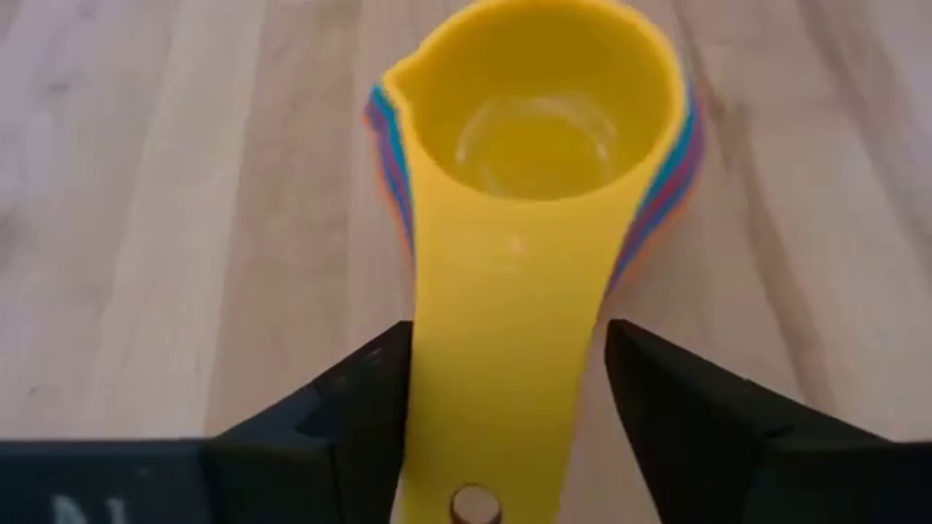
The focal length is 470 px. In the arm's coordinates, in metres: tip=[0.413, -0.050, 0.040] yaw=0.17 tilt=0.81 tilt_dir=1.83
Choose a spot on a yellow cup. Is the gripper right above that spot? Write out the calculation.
Yellow cup: at (535, 122)
Where the gripper would land: (513, 348)
Gap right in the picture ≈ 0.008 m
Gap up in the picture ≈ 0.060 m
Picture right, in the arm's axes = (cos(yaw), sin(yaw)) = (cos(0.17), sin(0.17)) = (0.986, 0.169)
Picture up, in the arm's axes = (-sin(yaw), cos(yaw)) = (-0.169, 0.986)
Move = gap right × picture right + gap up × picture up = 0.008 × (0.986, 0.169) + 0.060 × (-0.169, 0.986) = (-0.002, 0.061) m
Target = tip + move = (0.413, -0.050) + (-0.002, 0.061) = (0.411, 0.011) m
Distance to move = √((-0.002)² + 0.061²) = 0.061 m
Lined up (within 0.02 m)? 0.061 ≥ 0.02, so no
